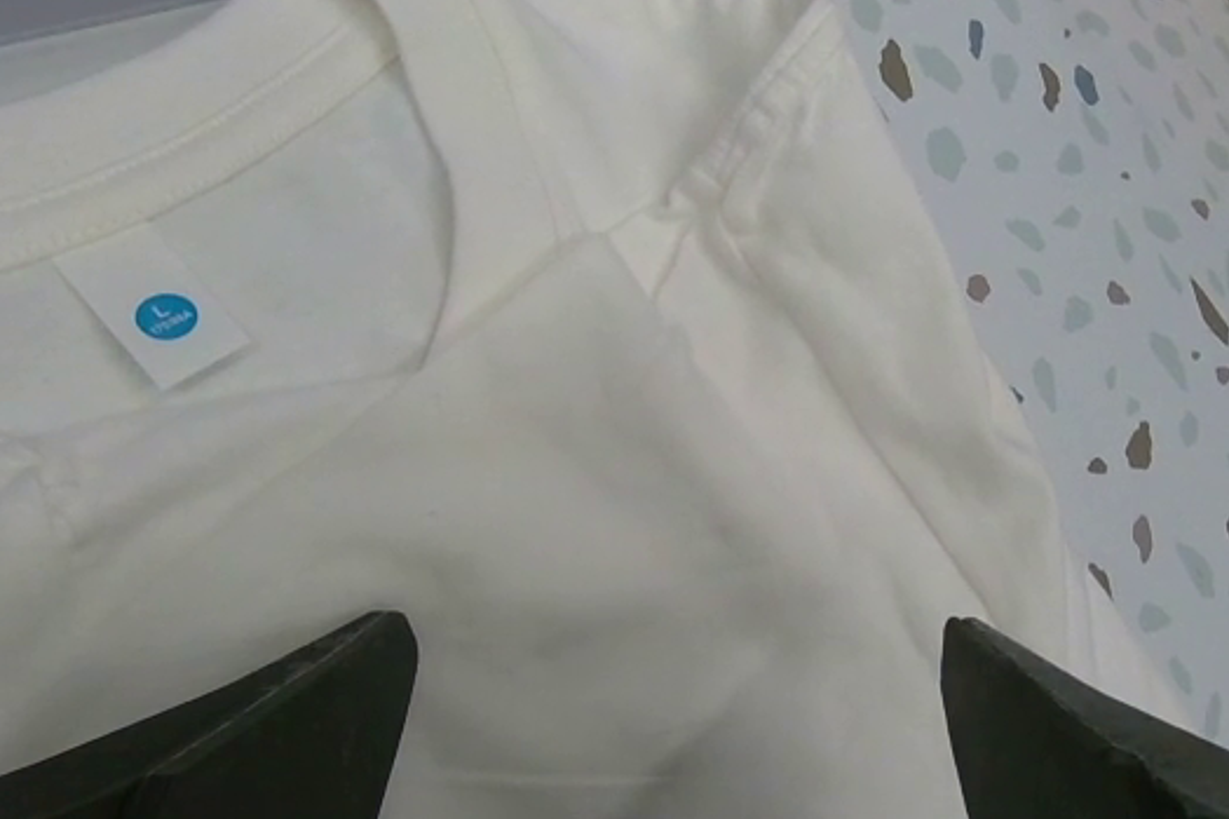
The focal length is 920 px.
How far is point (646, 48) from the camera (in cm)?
20.9
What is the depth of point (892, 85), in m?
0.262
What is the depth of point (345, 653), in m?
0.121
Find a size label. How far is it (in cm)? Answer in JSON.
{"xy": [137, 287], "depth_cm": 14.8}
